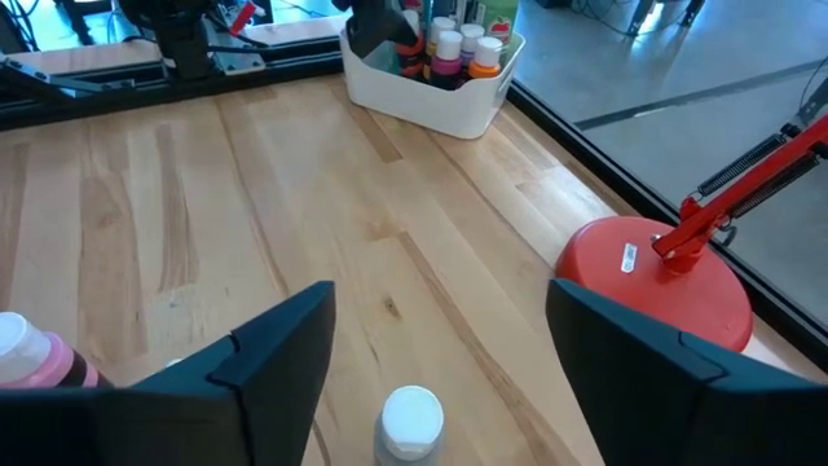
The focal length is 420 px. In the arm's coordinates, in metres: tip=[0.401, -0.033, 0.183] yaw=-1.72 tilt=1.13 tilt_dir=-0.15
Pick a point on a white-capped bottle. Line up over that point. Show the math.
White-capped bottle: at (413, 421)
Spot straight below the gripper: (434, 430)
Offset right in the picture ≈ -0.009 m
Offset up in the picture ≈ 0.004 m
Picture right, in the arm's axes = (cos(yaw), sin(yaw)) = (cos(-1.72), sin(-1.72)) = (-0.149, -0.989)
Picture up, in the arm's axes = (-sin(yaw), cos(yaw)) = (0.989, -0.149)
Move = offset right * picture right + offset up * picture up = -0.009 * (-0.149, -0.989) + 0.004 * (0.989, -0.149) = (0.005, 0.008) m
New position = tip + move = (0.401, -0.033) + (0.005, 0.008) = (0.406, -0.025) m
Distance to move = sqrt(0.005^2 + 0.008^2) = 0.009 m
Already lined up (within 0.02 m)? 0.009 < 0.02, so yes
